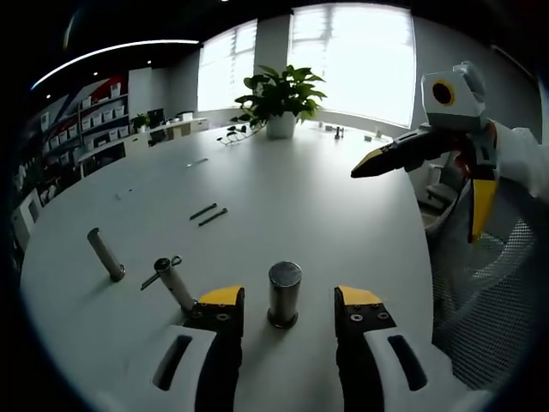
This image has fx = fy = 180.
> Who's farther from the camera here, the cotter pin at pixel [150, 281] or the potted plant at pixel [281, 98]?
It would be the potted plant.
